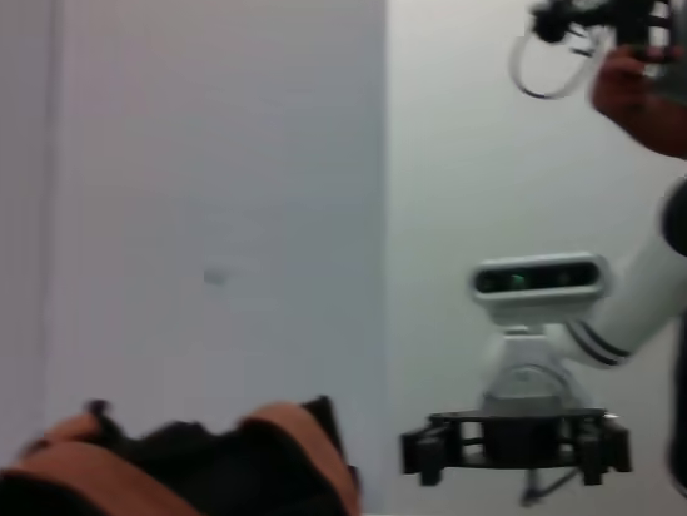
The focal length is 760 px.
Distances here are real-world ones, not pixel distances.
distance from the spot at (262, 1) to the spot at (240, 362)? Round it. 0.38 metres
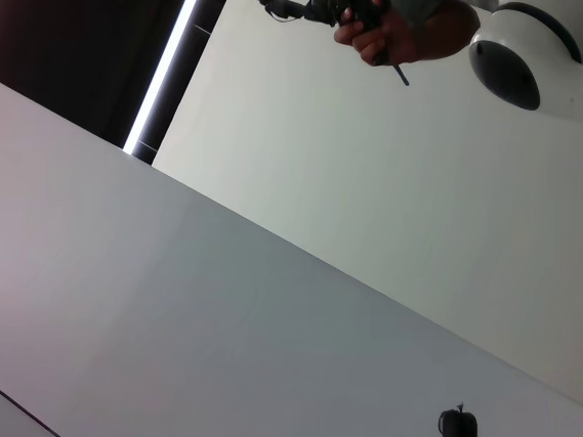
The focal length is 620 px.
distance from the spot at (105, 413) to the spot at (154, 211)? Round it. 0.26 metres
